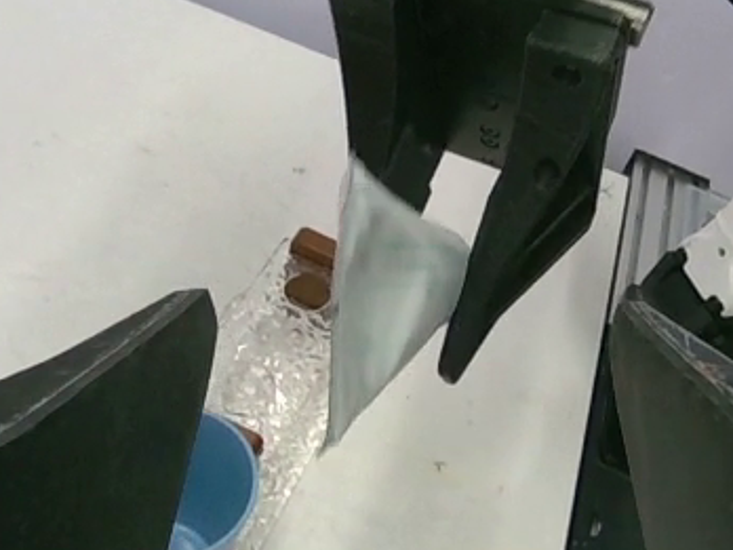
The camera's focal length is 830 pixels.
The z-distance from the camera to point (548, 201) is 235 millimetres.
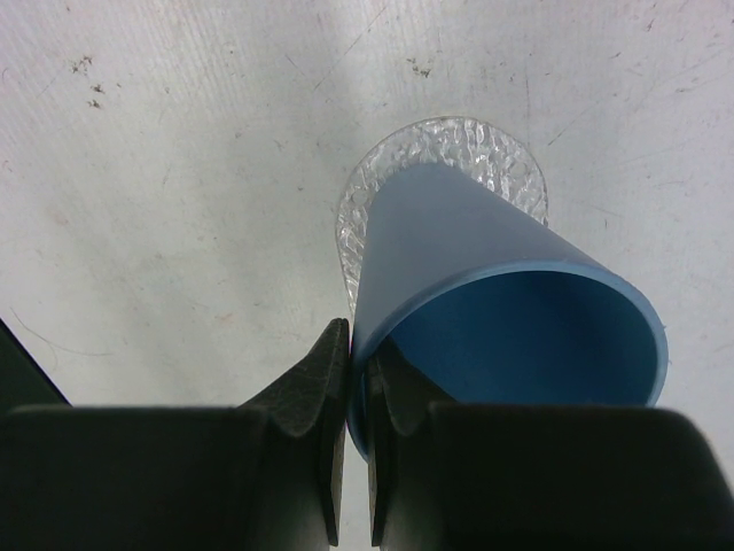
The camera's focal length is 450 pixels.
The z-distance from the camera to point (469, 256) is 110 millimetres.
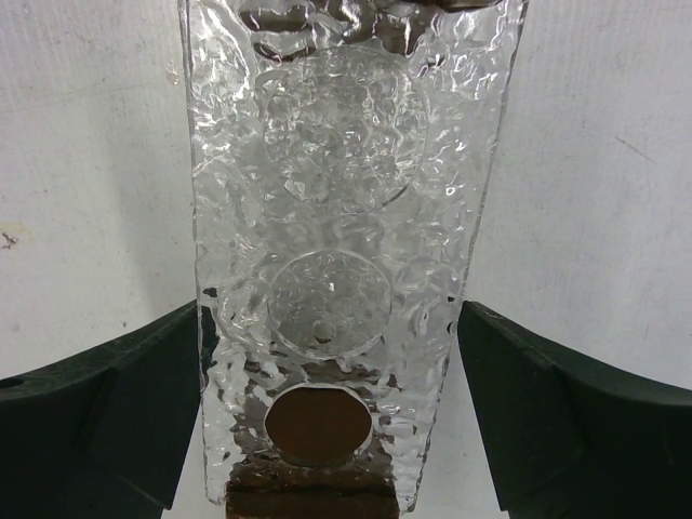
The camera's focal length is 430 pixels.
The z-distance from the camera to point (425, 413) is 137 millimetres.
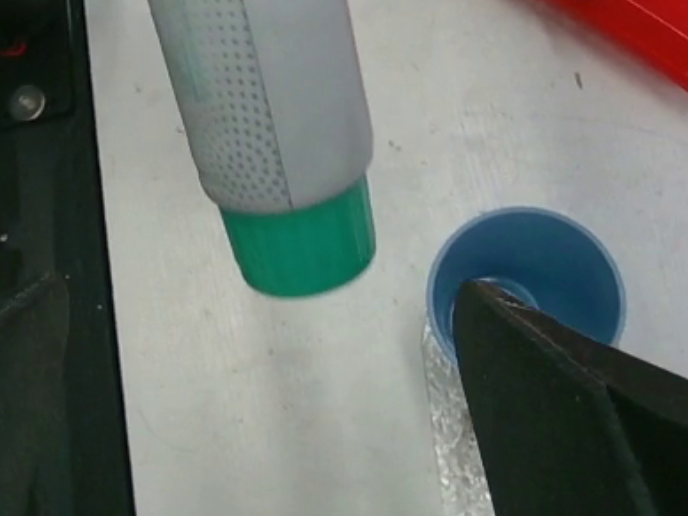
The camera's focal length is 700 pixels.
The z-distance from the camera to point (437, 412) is 453 millimetres.
